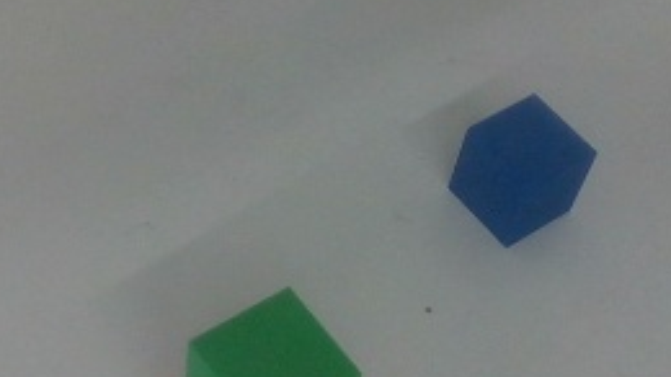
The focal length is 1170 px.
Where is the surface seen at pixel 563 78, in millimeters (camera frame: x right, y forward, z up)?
(147, 765, 71)

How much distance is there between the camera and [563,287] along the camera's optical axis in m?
0.641

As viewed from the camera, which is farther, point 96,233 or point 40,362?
point 96,233

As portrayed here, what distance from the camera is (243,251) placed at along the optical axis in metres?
0.643

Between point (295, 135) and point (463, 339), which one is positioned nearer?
point (463, 339)

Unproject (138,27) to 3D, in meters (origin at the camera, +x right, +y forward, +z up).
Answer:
(-0.127, 0.758, 0.104)

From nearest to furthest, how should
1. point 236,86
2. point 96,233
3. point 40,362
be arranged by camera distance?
point 40,362 → point 96,233 → point 236,86

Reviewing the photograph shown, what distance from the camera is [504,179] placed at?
61.9 cm

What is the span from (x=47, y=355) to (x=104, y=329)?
32mm

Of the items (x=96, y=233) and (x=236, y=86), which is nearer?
(x=96, y=233)

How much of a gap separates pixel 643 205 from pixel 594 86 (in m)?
0.104

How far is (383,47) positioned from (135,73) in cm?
16.2

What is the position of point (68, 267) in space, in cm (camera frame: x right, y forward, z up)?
(-14.3, 62.3, -4.2)

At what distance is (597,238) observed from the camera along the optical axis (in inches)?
26.32

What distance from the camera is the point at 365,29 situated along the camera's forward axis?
2.559 ft

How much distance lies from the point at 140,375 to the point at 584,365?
0.228 m

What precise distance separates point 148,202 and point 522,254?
213 mm

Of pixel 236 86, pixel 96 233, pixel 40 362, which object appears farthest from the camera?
pixel 236 86

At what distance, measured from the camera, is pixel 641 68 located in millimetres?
778

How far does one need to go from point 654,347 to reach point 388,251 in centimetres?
15.1

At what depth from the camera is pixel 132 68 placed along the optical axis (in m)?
0.732

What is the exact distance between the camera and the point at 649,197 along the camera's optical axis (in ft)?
2.280

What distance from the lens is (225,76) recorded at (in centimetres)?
73.8
